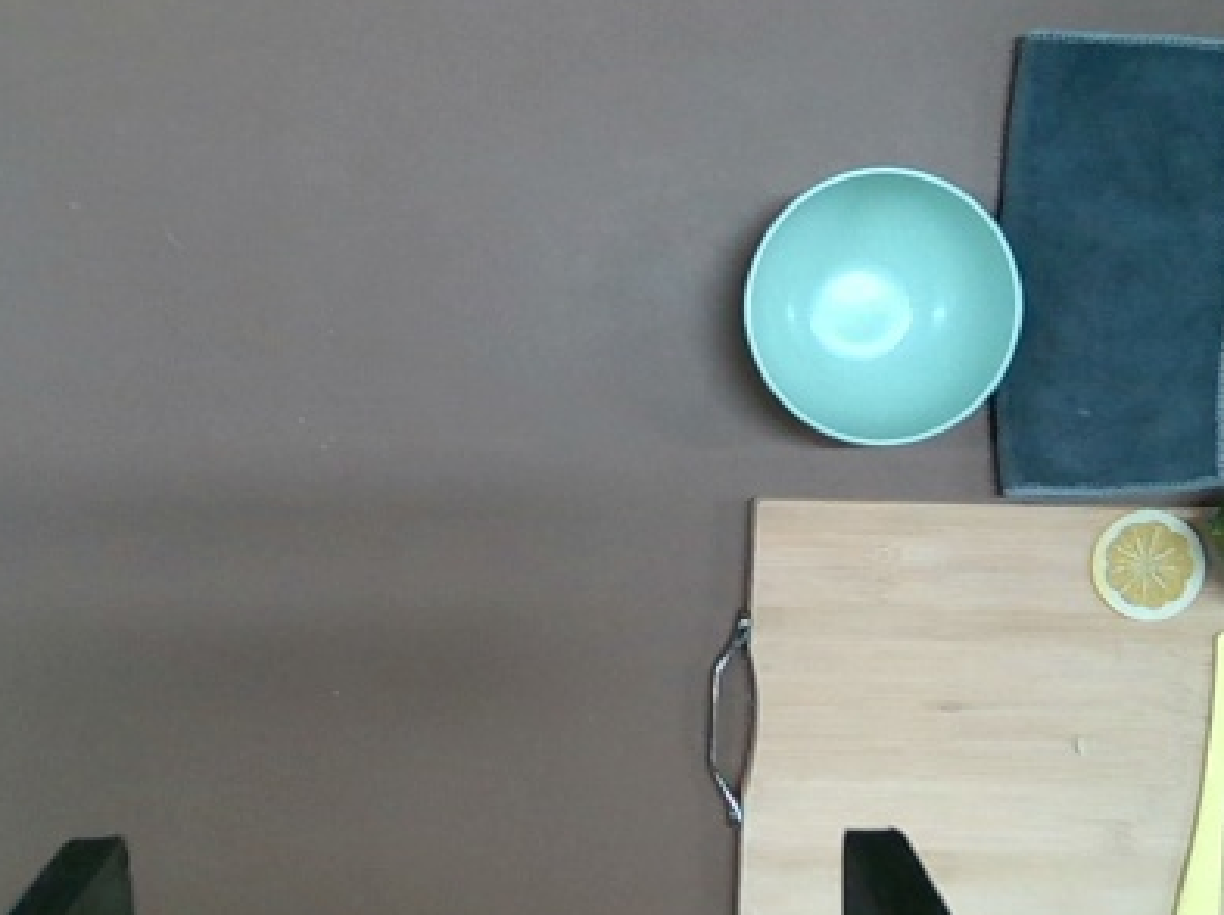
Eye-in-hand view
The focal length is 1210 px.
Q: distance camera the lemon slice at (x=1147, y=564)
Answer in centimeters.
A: 62.2
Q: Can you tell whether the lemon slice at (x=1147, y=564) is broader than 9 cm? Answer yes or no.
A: No
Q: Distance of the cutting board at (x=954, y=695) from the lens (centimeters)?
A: 62.9
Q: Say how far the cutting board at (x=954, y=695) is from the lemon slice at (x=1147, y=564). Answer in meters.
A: 0.121
